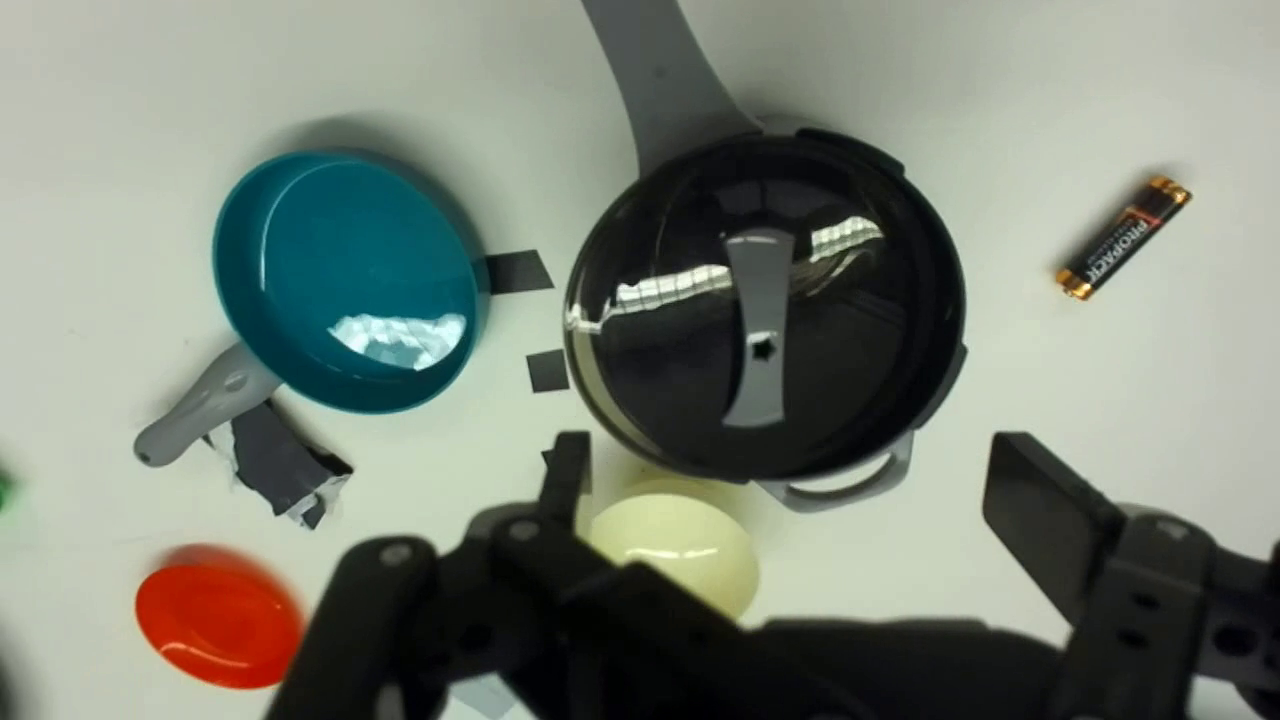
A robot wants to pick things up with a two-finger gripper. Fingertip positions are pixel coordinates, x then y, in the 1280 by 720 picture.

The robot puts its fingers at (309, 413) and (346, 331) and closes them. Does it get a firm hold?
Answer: Yes

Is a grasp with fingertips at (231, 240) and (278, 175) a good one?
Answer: No

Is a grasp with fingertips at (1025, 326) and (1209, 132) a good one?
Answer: Yes

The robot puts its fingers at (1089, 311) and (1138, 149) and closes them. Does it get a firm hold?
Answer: No

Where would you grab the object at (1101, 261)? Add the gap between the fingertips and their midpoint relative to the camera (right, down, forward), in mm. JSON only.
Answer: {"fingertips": [[1077, 210], [1143, 260]], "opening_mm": 33, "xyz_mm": [173, -46, 272]}

